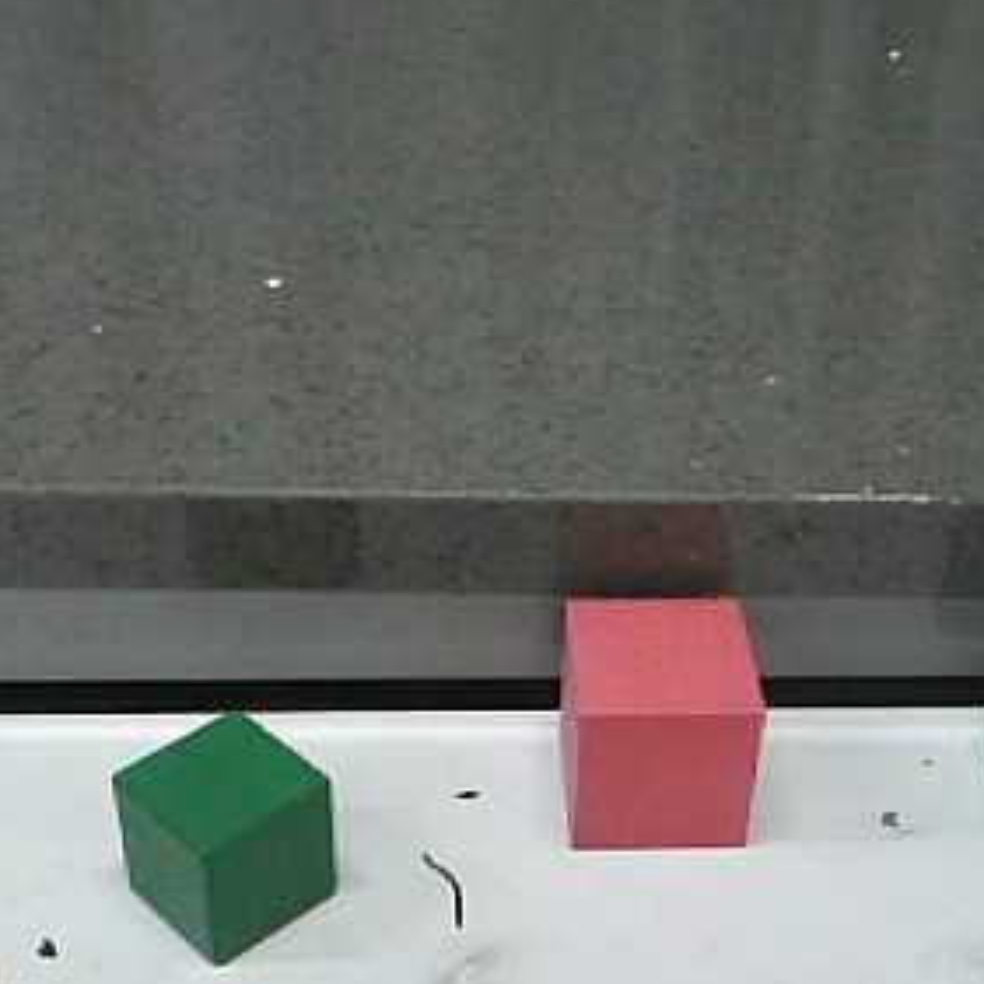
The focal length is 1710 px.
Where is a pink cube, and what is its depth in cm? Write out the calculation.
Position in the image: (663, 719)
Edge pixels: (663, 600), (663, 845)
Apparent span = 845 - 600 = 245 px
Actual span ≈ 8.2 cm
Distance = focal length · actual span / apparent span = 1710 · 8.2 / 245 = 57.2 cm
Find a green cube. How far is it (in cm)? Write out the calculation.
Position in the image: (225, 814)
Edge pixels: (137, 887), (323, 776)
Apparent span = √((323 - 137)² + (887 - 776)²) = 217 px
Actual span ≈ 7.0 cm
Distance = focal length · actual span / apparent span = 1710 · 7.0 / 217 = 55.2 cm
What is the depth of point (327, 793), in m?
0.525
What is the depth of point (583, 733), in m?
0.540
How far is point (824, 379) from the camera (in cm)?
63.9
